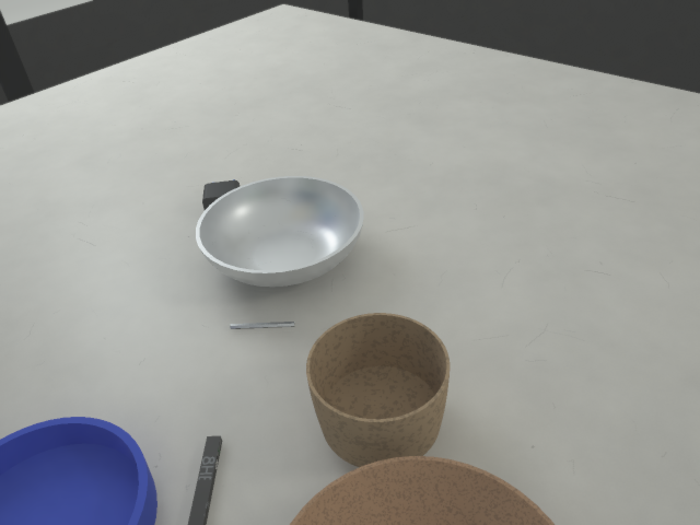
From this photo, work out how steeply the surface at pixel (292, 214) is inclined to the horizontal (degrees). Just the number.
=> 37
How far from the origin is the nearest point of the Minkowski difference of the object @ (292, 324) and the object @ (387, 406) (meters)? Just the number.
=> 0.060
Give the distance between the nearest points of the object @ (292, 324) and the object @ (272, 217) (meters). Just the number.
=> 0.026
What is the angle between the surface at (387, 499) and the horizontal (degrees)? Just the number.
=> 44
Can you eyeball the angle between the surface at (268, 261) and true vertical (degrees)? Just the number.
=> 90
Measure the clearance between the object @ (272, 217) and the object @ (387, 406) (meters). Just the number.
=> 0.070
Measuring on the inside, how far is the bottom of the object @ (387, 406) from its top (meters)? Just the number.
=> 0.041
